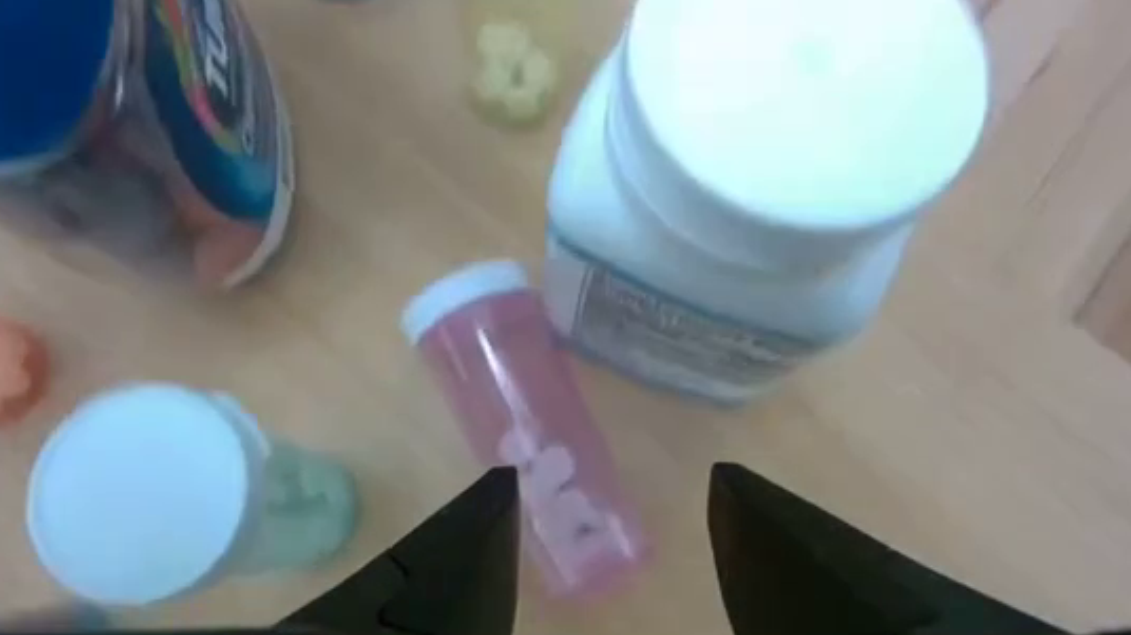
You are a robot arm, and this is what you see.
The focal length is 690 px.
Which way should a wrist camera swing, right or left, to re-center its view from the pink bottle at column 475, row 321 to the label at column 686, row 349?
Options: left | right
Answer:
right
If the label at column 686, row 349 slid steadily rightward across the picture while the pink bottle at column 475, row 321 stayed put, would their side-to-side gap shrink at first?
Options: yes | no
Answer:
no
